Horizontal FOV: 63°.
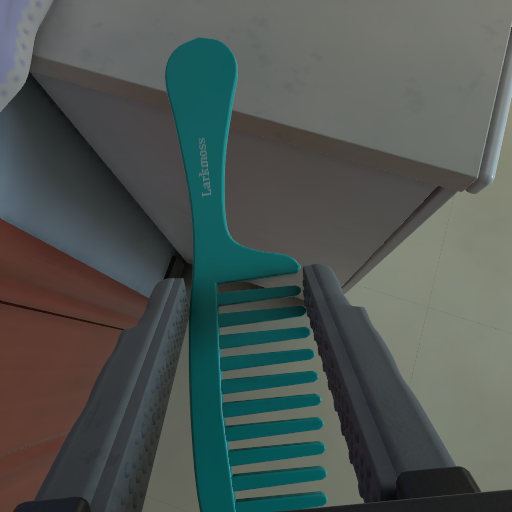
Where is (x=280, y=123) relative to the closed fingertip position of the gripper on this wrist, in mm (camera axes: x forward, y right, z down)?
(136, 22, -109)

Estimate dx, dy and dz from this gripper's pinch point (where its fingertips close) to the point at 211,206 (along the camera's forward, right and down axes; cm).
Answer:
(0.9, -1.4, -3.5)

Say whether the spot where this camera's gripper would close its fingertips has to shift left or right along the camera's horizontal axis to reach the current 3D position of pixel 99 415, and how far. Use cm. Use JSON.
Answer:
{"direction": "left", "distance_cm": 3.0}

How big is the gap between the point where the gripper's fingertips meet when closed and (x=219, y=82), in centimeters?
9.7

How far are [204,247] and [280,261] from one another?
0.104 feet

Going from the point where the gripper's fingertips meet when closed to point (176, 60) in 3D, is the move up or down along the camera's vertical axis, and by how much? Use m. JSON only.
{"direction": "up", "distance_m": 0.104}

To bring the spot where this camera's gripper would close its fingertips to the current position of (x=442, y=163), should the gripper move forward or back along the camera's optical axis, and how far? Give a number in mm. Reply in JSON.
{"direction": "forward", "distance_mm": 124}

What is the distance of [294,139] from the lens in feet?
1.04

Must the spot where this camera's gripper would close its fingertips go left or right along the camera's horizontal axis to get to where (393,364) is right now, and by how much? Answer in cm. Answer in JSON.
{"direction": "right", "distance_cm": 3.7}

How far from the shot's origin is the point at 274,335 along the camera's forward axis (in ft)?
0.54

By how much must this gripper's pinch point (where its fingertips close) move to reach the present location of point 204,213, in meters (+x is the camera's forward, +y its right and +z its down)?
(0.009, -0.017, -0.032)

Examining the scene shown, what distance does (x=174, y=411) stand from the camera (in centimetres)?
97.2

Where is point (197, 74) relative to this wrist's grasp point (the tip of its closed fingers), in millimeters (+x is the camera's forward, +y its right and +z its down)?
(25, -23, -97)

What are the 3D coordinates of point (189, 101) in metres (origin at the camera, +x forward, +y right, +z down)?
(0.190, -0.030, -0.070)

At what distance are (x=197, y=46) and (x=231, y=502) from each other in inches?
7.57

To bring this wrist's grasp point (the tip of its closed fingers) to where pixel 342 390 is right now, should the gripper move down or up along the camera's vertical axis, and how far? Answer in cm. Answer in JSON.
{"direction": "down", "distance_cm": 1.8}

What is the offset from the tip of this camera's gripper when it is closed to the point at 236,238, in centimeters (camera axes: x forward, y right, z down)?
(50.6, -2.7, -4.2)

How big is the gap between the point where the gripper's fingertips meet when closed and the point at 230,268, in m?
0.01

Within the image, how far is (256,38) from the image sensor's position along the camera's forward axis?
0.32 m
